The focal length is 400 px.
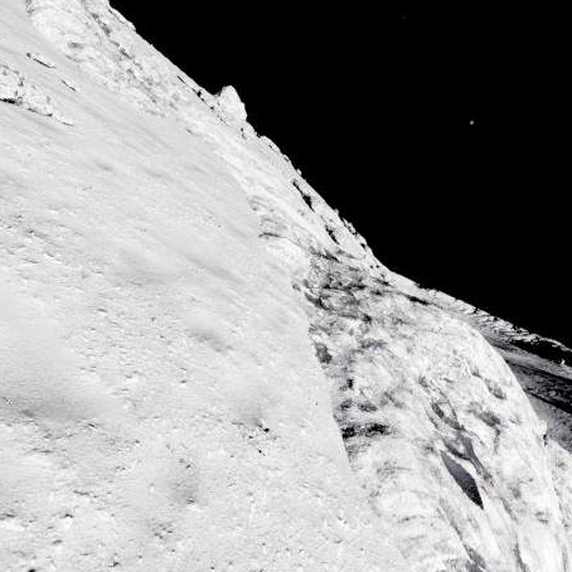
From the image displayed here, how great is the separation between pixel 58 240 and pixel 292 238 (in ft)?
24.2

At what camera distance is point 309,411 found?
5.61 metres

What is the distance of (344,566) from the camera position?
3.92 meters

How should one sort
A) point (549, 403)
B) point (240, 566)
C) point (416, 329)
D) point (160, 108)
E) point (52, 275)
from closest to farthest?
1. point (240, 566)
2. point (52, 275)
3. point (416, 329)
4. point (160, 108)
5. point (549, 403)

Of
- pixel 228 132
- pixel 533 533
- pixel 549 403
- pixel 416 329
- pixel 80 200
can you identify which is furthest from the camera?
pixel 549 403

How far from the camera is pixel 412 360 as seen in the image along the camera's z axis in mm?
8570

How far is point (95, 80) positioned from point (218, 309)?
31.8ft

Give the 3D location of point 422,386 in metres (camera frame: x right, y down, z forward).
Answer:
(2.81, 2.07, 8.23)

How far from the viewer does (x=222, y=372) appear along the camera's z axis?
15.9 ft

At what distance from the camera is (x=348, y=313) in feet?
29.6

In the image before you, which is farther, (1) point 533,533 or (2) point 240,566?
(1) point 533,533

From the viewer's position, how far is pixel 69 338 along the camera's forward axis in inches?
148

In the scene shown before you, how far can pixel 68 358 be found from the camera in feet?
11.7

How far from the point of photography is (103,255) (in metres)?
5.20

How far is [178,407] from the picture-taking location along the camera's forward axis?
3.94m

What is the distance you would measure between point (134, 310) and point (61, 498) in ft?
7.63

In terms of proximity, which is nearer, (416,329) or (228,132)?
(416,329)

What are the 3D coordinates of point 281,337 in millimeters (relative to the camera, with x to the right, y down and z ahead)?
(-74, 860, 6734)

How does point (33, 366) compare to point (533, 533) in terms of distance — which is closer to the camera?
point (33, 366)

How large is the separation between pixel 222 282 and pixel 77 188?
2.62 metres

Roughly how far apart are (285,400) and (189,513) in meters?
2.34

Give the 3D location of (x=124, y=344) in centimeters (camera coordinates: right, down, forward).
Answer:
(-166, 60, 412)

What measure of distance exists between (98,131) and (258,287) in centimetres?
493
